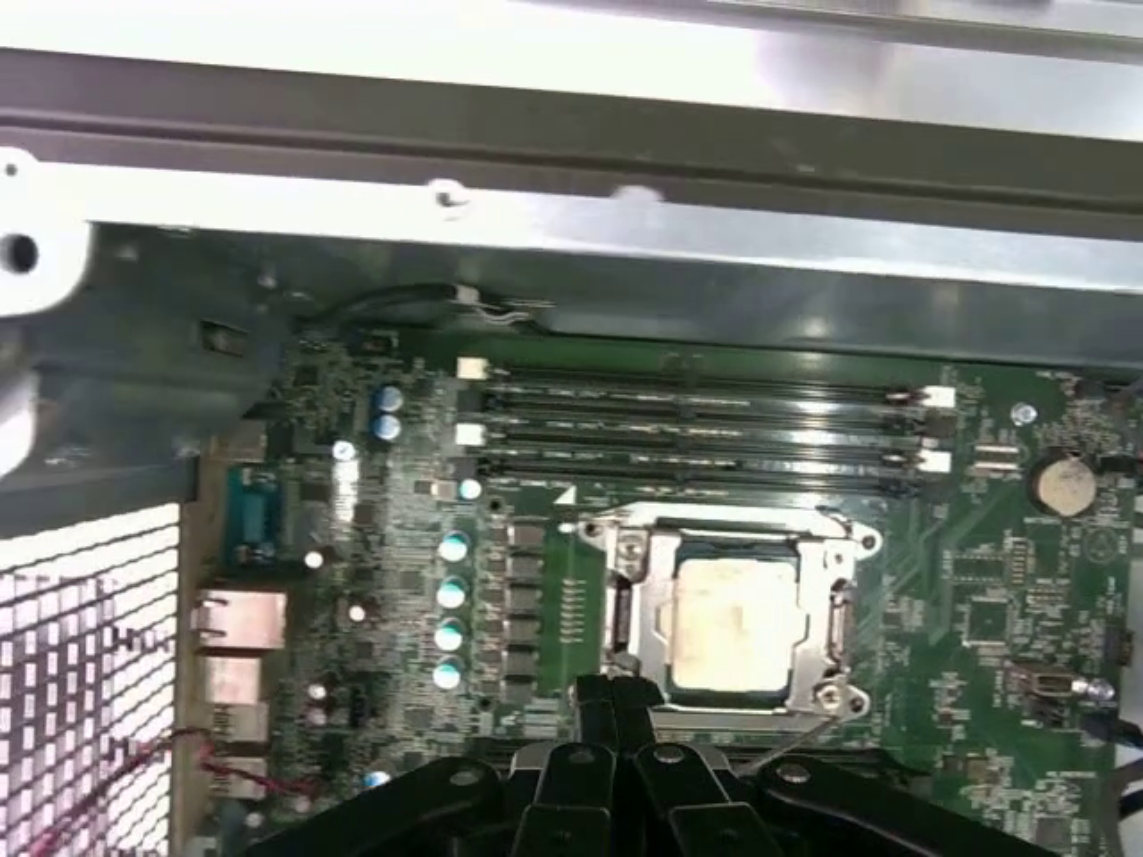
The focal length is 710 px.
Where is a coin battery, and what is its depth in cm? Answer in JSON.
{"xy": [1067, 484], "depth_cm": 23.7}
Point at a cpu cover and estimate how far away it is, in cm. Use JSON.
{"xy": [825, 625], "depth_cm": 23.3}
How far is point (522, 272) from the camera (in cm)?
16.9
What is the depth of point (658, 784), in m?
0.104
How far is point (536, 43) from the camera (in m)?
0.254
